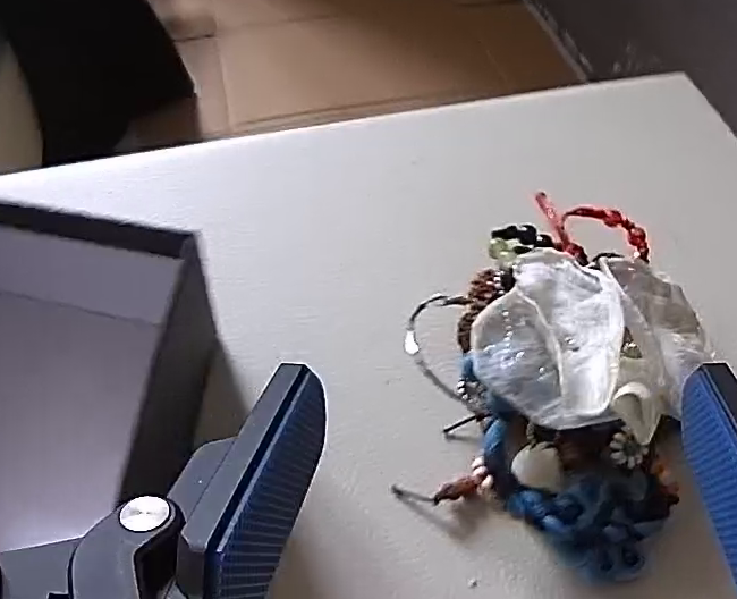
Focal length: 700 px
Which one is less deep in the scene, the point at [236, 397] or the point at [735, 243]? the point at [236, 397]
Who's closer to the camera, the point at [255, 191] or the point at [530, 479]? the point at [530, 479]
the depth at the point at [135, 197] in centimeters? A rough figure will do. 28 cm
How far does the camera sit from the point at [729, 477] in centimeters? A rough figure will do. 9 cm
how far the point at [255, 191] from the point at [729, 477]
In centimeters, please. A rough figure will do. 23 cm
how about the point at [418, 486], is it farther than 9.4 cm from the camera yes
